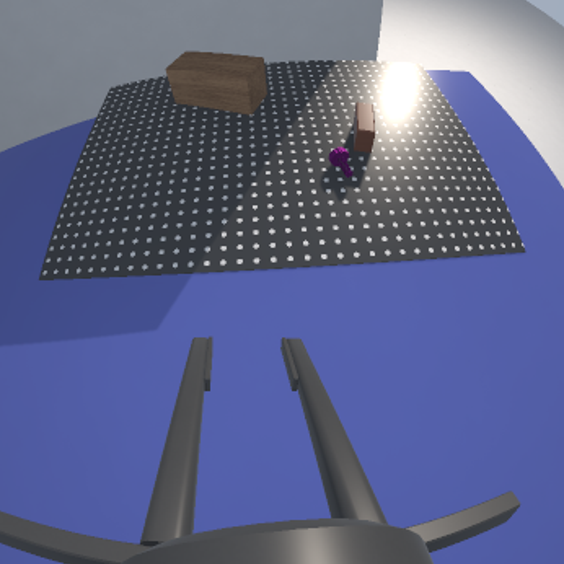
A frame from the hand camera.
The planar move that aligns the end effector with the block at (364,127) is 119 millimetres to the right and 109 millimetres up.
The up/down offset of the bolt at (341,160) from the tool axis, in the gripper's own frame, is 77 millimetres up.
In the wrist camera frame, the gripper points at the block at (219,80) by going up.
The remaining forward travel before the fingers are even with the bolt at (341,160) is 175 millimetres.
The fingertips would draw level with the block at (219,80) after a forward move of 246 millimetres.
